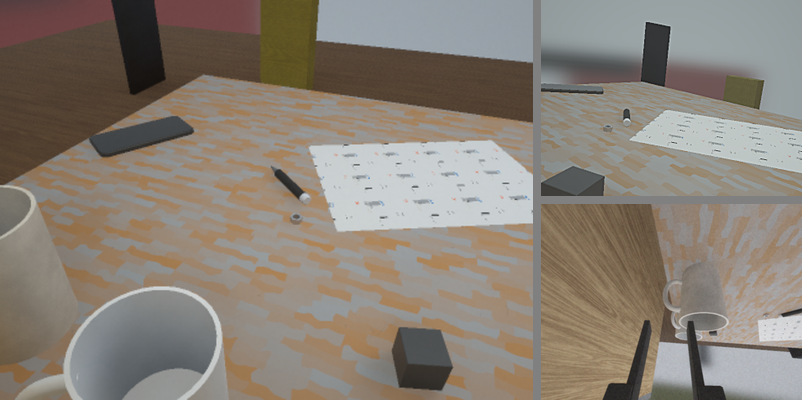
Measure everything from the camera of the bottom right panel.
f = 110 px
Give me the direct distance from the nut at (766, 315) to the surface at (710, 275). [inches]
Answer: 11.4 inches
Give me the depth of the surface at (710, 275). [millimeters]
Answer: 200 millimeters
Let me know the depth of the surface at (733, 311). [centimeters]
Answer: 36.1 centimeters
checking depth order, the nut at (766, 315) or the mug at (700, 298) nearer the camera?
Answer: The mug
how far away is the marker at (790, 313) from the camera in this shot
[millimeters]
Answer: 325 millimeters
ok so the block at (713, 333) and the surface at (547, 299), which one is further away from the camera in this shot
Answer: The block at (713, 333)
